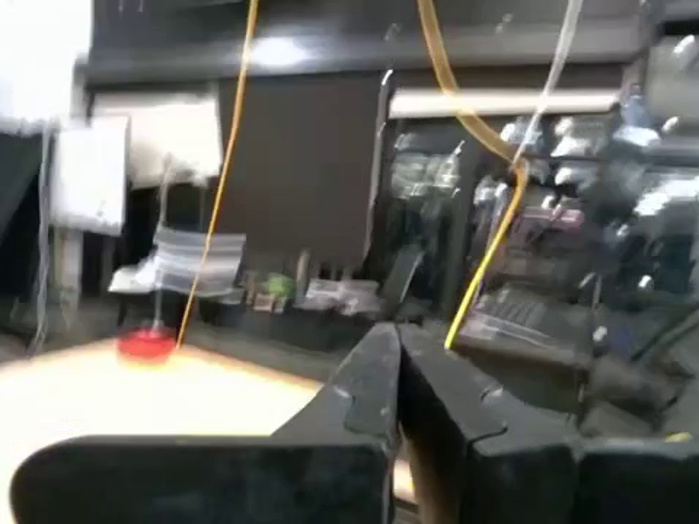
distance camera to the spot at pixel (172, 63) ... 2.98 meters
camera depth of the spot at pixel (192, 172) ... 3.34 meters
depth of the spot at pixel (567, 195) ... 2.21 meters
lens-to-spot at pixel (498, 115) distance ... 2.09 meters
farther from viewpoint the spot at pixel (274, 127) vs the spot at pixel (192, 124) ... the spot at pixel (192, 124)
range to the spot at pixel (328, 34) ... 2.49 meters
est. distance the spot at pixel (192, 172) to the spot at pixel (172, 63) ... 0.72 meters
